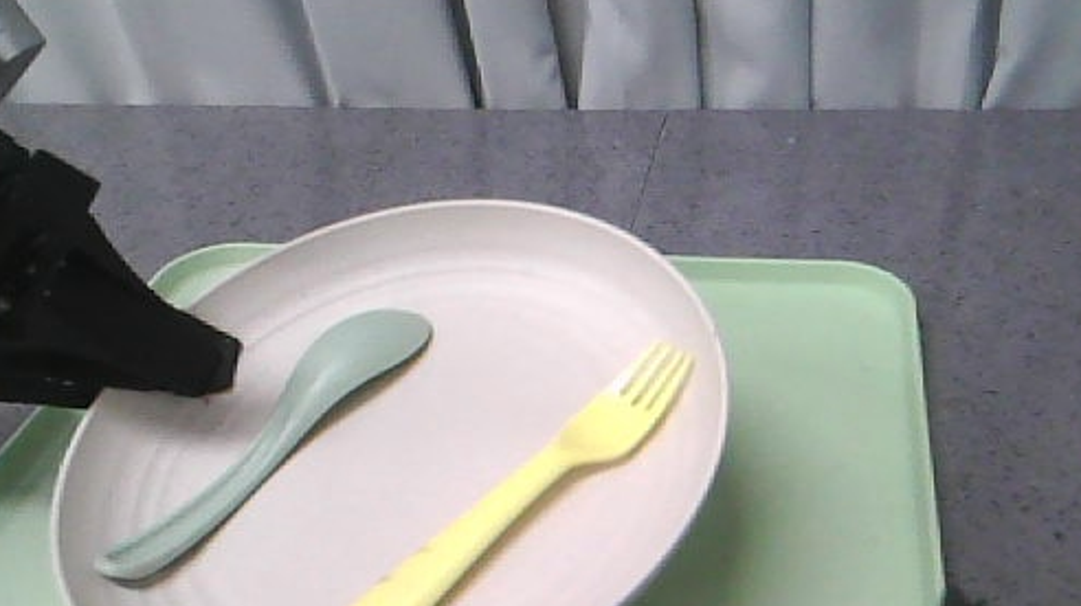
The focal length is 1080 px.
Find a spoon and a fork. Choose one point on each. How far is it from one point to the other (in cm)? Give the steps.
Spoon: at (374, 341), depth ~ 40.7 cm
Fork: at (625, 413), depth ~ 36.3 cm
Difference across the image ~ 9.6 cm
Depth difference = 40.7 - 36.3 = 4.4 cm
Total distance = sqrt(difference across the image**2 + depth difference**2) = sqrt(9.6**2 + 4.4**2) = 10.6 cm
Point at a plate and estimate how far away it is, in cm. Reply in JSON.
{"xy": [541, 299], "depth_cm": 41.2}
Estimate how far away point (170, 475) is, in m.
0.377
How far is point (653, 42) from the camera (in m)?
0.685
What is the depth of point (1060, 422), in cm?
43.7
